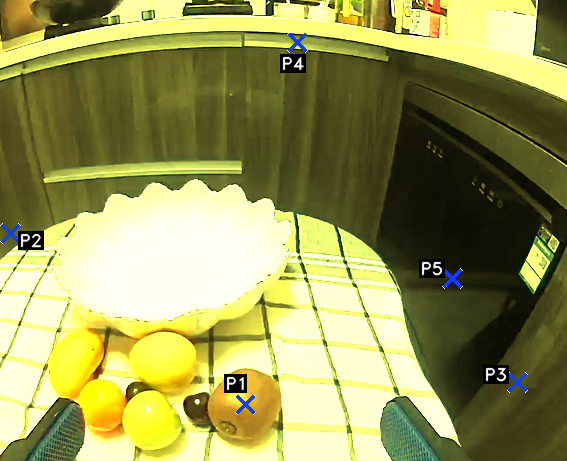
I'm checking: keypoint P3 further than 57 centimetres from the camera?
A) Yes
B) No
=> B)
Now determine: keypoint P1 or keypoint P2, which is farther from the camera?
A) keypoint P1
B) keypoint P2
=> B)
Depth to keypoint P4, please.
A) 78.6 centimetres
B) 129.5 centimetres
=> A)
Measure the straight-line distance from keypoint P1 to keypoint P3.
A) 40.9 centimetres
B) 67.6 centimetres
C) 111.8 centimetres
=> A)
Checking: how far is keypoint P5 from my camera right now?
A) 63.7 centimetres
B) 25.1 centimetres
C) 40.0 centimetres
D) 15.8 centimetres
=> A)
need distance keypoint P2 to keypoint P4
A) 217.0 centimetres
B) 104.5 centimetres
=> B)
